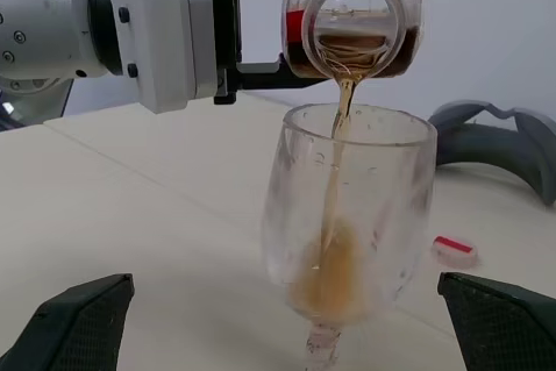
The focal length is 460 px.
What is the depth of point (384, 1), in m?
0.154
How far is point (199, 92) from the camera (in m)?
0.193
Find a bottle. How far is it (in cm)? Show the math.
Position in the image: (351, 18)
Edges: (283, 23), (420, 23)
Size in the image = 420 − 283 = 137 px
Physical size ≈ 4.8 cm
Depth = focal length × physical size / size in the image = 460 × 4.8 / 137 = 16.1 cm
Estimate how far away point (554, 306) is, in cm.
7.5
